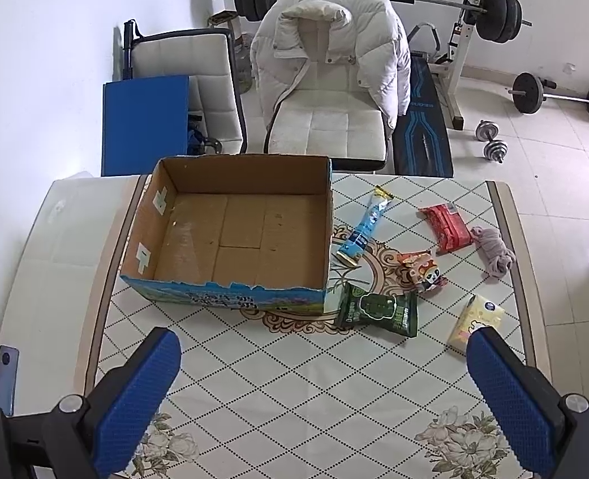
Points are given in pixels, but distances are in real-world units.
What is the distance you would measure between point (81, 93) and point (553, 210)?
7.058 feet

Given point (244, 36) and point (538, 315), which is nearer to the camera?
point (538, 315)

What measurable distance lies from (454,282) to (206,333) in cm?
45.2

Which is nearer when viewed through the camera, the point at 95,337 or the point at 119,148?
the point at 95,337

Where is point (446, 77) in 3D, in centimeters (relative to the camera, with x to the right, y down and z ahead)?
(96.3, -104.3, 189.9)

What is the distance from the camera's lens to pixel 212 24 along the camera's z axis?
1669 millimetres

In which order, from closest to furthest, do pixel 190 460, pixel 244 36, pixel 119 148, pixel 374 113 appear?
pixel 190 460 → pixel 119 148 → pixel 374 113 → pixel 244 36

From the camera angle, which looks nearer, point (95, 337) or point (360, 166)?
point (95, 337)

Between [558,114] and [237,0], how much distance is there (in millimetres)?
2297

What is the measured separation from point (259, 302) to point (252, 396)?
0.505ft

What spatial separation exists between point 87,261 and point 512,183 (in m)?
1.887

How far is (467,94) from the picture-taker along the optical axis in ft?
6.463

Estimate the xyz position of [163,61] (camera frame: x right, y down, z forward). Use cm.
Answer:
(-45.6, -59.0, 99.9)

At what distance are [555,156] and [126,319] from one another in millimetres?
2306

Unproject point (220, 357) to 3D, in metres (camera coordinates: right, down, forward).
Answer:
(-0.126, 0.198, 0.549)

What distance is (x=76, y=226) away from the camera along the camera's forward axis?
2.326 feet

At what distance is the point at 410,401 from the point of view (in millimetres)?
488

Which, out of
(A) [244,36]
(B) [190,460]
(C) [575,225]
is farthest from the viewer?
(A) [244,36]

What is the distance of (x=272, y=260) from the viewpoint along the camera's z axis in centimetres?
62.3

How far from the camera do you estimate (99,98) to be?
0.944 metres

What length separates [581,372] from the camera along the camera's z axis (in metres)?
1.037

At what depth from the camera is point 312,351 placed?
545 millimetres

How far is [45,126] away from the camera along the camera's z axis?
2.394 feet
